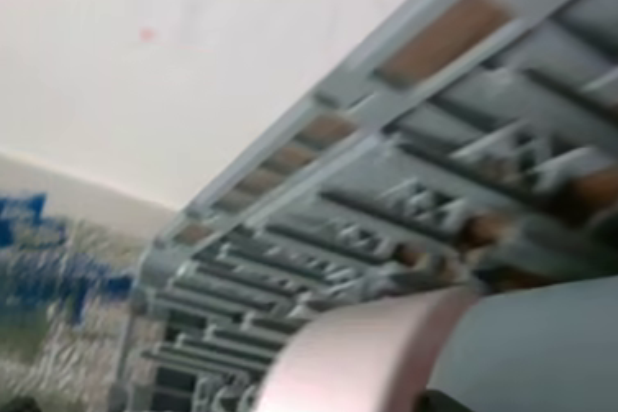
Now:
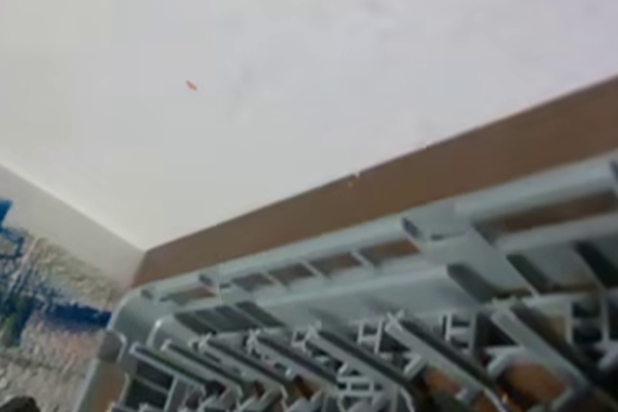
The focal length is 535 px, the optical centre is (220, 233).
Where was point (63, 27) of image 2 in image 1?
[17, 13]
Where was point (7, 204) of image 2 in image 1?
[42, 196]
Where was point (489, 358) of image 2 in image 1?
[443, 215]
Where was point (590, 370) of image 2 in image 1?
[526, 196]
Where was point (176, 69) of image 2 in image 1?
[127, 22]
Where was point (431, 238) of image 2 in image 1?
[350, 106]
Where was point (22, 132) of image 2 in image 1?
[31, 126]
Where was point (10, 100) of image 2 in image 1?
[9, 99]
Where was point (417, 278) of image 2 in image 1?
[358, 153]
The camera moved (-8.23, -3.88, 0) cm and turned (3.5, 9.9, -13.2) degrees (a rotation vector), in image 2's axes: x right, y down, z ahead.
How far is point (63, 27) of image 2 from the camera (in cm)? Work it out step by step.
In image 1: (17, 13)
Lens distortion: small
Without the rotation = (17, 13) rotated by (-3.5, -9.9, 13.2) degrees = (-32, -18)
Shift in x = -32 - 63 = -95 px
Pixels from centre = -32 - 220 = -252 px
Depth = (focal length * move right - pixels from centre * move ahead) / shift = (535 * (-8.23) - (-252) * 0) / (-95) = (-4403.05 - 0) / (-95) = -4403.05 / (-95) = 46.3 cm
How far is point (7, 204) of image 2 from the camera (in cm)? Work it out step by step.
In image 1: (42, 196)
Lens distortion: small
Without the rotation = (42, 196) rotated by (-3.5, -9.9, 13.2) degrees = (-55, 173)
Shift in x = -55 - 7 = -62 px
Pixels from centre = -55 - 220 = -275 px
Depth = (focal length * move right - pixels from centre * move ahead) / shift = (535 * (-8.23) - (-275) * 0) / (-62) = (-4403.05 - 0) / (-62) = -4403.05 / (-62) = 71.0 cm
